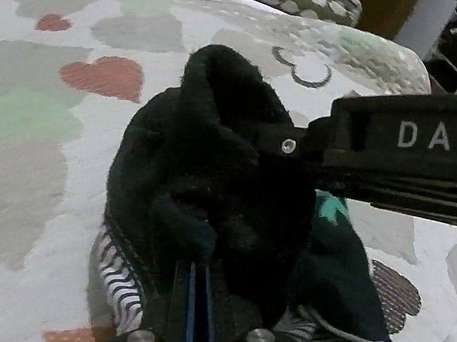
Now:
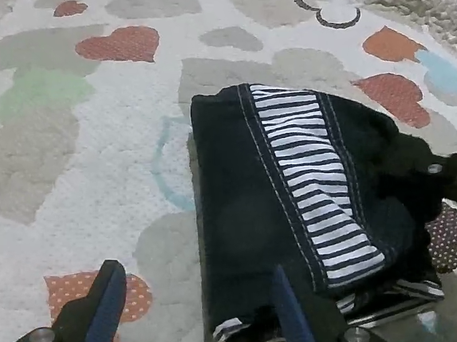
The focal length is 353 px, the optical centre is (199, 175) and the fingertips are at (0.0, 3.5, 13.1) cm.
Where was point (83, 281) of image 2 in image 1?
[82, 338]
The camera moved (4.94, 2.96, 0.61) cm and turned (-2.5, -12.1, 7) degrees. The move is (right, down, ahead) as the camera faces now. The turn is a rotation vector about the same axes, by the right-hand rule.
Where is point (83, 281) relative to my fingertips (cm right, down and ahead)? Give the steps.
In image 1: (82, 338)
Lens distortion: large, but it mostly cancels out here
Without the rotation = (82, 338) rotated by (2.5, 12.1, -7) degrees = (180, 322)
Parallax in x = 180 − 83 = 97 px
Pixels from centre = 180 − 199 = -19 px
Depth = (focal length × move right − pixels from centre × move ahead) ÷ parallax = (353 × 4.94 − (-19) × 0.61) ÷ 97 = (1743.82 − (-11.59)) ÷ 97 = 1755.41 ÷ 97 = 18.1 cm
Right of the camera ≈ -6.3 cm
Down from the camera ≈ 5.8 cm
From the fingertips = (right, down, depth) − fingertips = (-6.3, 5.8, 18.1) − (0.0, 3.5, 13.1) = (-6.3, 2.3, 5.0) cm
Between the fingers? no
